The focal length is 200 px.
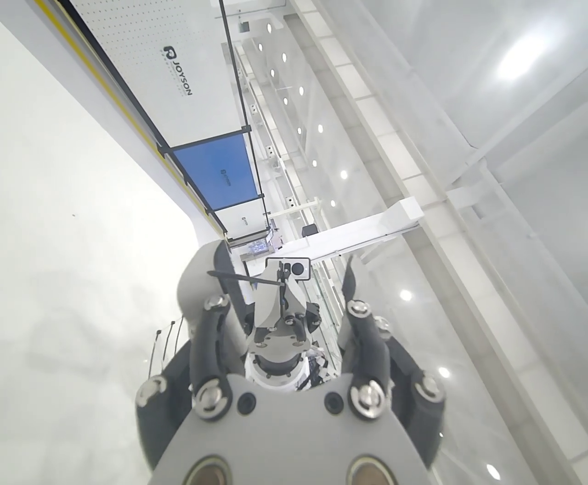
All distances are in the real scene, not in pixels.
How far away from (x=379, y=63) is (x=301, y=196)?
2707 mm

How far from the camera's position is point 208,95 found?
1522 mm

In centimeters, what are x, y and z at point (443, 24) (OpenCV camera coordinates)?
(188.0, -273.1, 250.0)

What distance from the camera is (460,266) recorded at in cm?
280.1

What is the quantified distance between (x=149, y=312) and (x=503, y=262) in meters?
3.78

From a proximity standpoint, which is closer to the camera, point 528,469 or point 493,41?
point 493,41

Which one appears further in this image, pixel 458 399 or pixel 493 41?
pixel 458 399

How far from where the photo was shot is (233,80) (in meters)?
1.61

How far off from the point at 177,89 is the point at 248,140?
2.093 feet

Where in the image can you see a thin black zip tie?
(239, 277)

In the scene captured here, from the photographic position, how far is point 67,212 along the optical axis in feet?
0.77

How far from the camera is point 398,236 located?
11.754 feet

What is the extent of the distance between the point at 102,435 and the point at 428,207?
3689 millimetres

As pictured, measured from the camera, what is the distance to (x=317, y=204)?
16.597 feet

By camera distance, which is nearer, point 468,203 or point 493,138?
point 493,138

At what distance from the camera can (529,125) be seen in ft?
6.85

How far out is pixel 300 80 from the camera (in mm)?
4557

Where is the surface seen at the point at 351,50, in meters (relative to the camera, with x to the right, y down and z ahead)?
(1.122, -3.537, 3.668)
